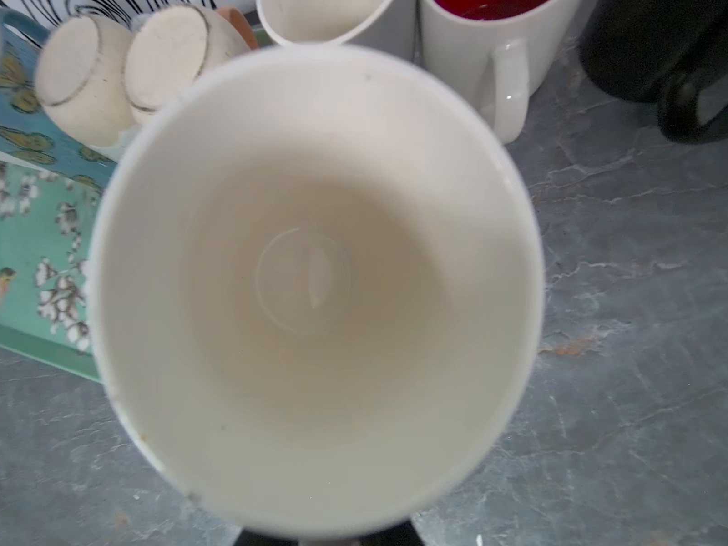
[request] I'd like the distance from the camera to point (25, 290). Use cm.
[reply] 30.1 cm.
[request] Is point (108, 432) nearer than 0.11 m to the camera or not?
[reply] No.
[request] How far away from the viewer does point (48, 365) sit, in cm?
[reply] 28.7 cm.
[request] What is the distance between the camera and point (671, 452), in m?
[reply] 0.185 m.
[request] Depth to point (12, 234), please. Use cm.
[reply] 31.7 cm.
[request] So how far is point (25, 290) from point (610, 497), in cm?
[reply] 54.0 cm.
